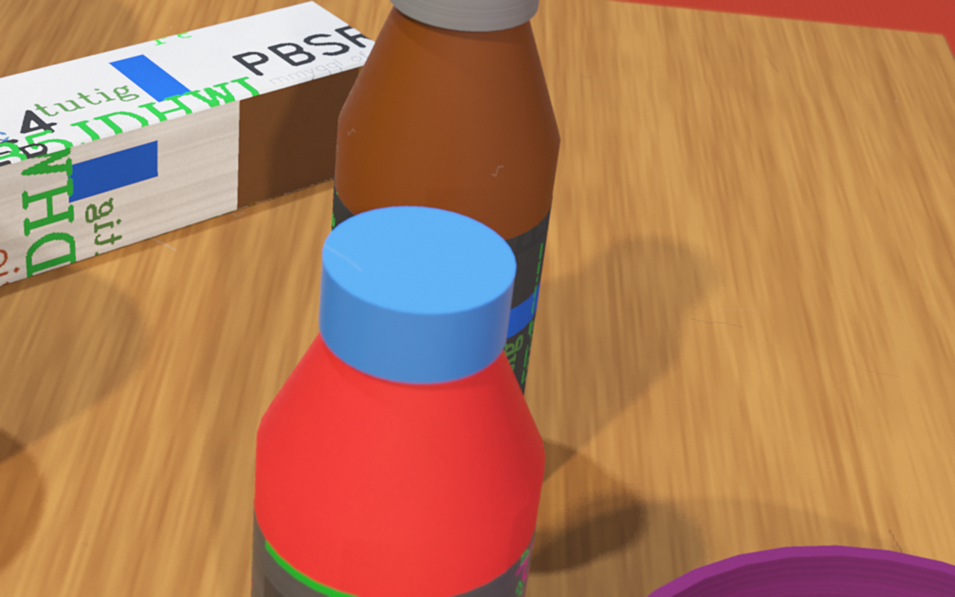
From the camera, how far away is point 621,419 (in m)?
0.433

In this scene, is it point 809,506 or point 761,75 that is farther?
point 761,75

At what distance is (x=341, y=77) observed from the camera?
497 mm

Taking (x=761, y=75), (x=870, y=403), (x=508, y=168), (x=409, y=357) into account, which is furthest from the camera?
(x=761, y=75)

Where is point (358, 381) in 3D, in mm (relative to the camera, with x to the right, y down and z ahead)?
(-18, 13, 260)

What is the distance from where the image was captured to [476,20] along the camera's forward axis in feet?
1.050

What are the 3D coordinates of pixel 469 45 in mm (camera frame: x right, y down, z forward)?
(-2, -49, 324)

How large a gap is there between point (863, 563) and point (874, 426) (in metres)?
0.112

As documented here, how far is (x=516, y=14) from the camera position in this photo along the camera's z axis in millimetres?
323

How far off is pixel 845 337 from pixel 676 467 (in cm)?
8.3

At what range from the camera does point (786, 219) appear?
0.525m

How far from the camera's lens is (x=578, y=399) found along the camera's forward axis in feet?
1.438

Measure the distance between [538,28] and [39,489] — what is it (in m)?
0.297

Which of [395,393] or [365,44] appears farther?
[365,44]

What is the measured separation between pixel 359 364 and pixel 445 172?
8.2 centimetres

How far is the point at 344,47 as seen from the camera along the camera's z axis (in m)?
0.507

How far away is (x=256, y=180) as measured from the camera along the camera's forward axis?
49.6 centimetres
